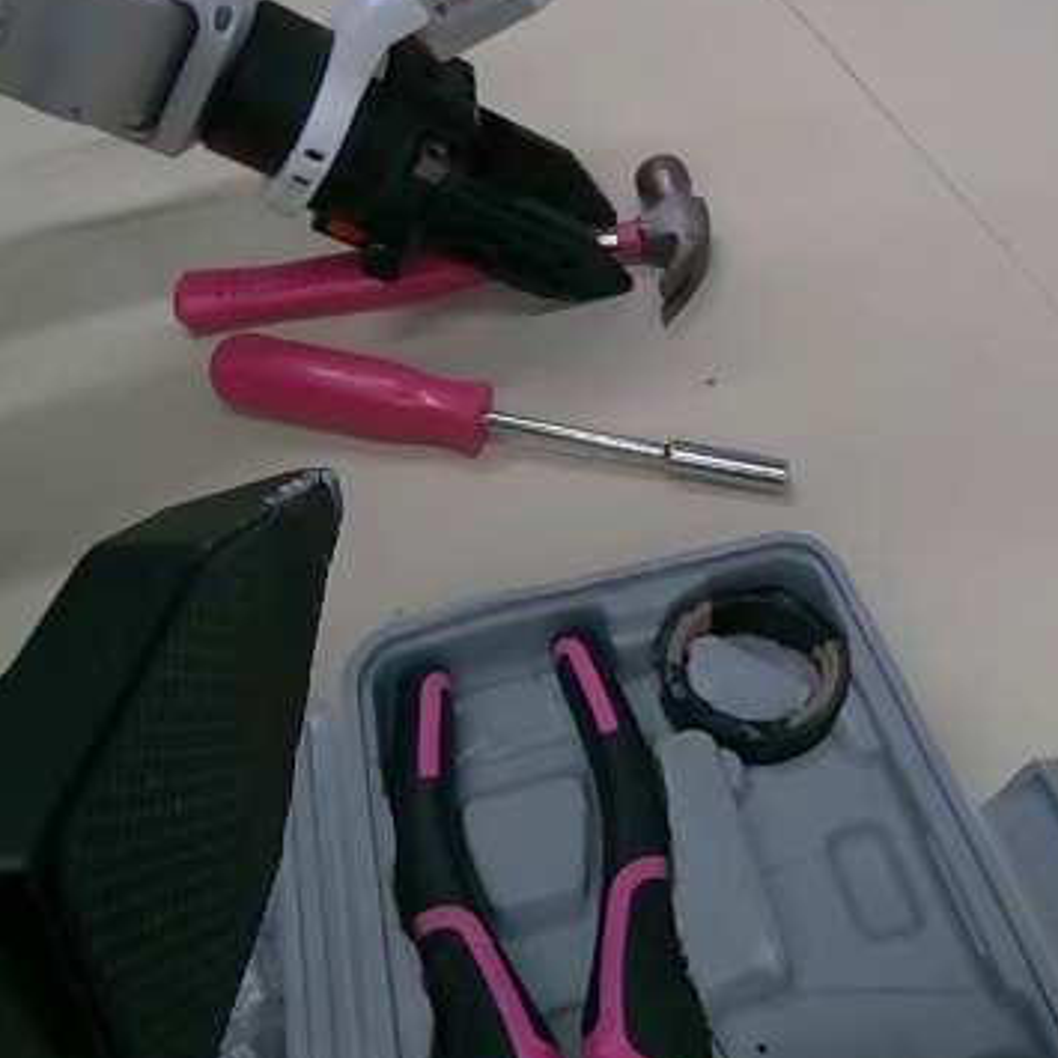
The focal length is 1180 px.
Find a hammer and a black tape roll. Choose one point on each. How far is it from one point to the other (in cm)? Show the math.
Hammer: pixel (216, 299), depth: about 37.7 cm
Black tape roll: pixel (767, 612), depth: about 27.7 cm
Gap in the image plane: about 18.3 cm
Depth gap = 37.7 - 27.7 = 10.0 cm
Distance = sqrt(gap in the image plane^2 + depth gap^2) = sqrt(18.3^2 + 10.0^2) = 20.9 cm
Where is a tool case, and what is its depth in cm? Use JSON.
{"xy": [898, 940], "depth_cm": 22.4}
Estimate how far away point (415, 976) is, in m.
0.218
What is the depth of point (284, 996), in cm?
21.5
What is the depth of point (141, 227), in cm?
42.9
